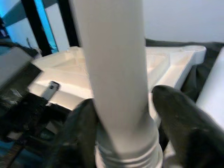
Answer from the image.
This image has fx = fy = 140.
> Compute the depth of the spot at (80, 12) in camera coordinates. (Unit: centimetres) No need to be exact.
6cm
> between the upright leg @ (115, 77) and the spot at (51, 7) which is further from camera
The spot at (51, 7)
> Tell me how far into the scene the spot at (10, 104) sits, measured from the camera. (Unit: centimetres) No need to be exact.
10cm
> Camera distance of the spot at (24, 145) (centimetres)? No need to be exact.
13cm
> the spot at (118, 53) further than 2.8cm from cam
Yes
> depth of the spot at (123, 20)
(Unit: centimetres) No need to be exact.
6cm
